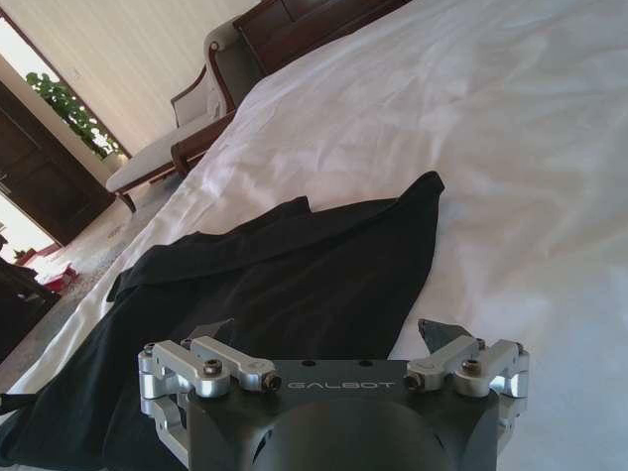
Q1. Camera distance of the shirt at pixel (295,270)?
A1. around 37.8 centimeters

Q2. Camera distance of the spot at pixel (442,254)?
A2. around 33.1 centimeters

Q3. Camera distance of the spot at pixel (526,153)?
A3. around 37.1 centimeters

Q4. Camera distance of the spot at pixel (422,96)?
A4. around 56.5 centimeters

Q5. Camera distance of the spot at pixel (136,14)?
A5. around 332.6 centimeters

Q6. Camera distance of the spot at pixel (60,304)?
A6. around 287.9 centimeters

